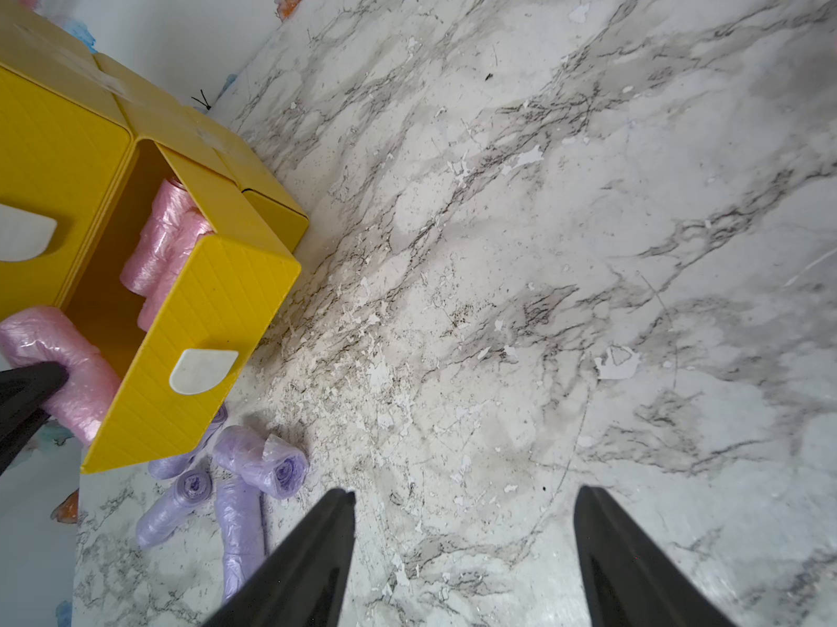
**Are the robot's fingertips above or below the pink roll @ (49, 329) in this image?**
below

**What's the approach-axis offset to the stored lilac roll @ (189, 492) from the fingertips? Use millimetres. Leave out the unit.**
186

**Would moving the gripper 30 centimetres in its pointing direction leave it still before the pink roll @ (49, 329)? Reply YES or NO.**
NO

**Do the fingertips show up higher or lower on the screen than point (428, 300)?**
lower

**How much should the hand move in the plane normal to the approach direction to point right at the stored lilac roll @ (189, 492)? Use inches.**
11.1 to the left, 9.3 down

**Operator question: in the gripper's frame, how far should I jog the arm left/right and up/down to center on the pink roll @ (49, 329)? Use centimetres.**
27.2 to the left, 2.7 down

